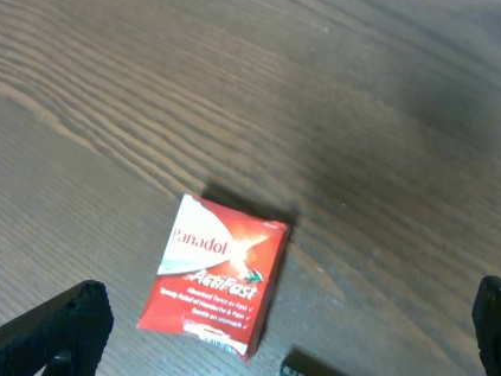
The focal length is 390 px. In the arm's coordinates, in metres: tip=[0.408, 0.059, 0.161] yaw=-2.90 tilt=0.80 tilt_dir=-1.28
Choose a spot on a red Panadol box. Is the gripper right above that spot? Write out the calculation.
Red Panadol box: pixel (210, 298)
Where the gripper would land: (292, 300)
Gap right in the picture ≈ -0.048 m
Gap up in the picture ≈ 0.001 m
Picture right, in the arm's axes = (cos(yaw), sin(yaw)) = (cos(-2.90), sin(-2.90)) = (-0.971, -0.239)
Picture up, in the arm's axes = (-sin(yaw), cos(yaw)) = (0.239, -0.971)
Move = gap right × picture right + gap up × picture up = -0.048 × (-0.971, -0.239) + 0.001 × (0.239, -0.971) = (0.047, 0.011) m
New position = tip + move = (0.408, 0.059) + (0.047, 0.011) = (0.455, 0.070) m
Length of the move = √(0.047² + 0.011²) = 0.048 m
Lined up (within 0.02 m)? 0.048 ≥ 0.02, so no
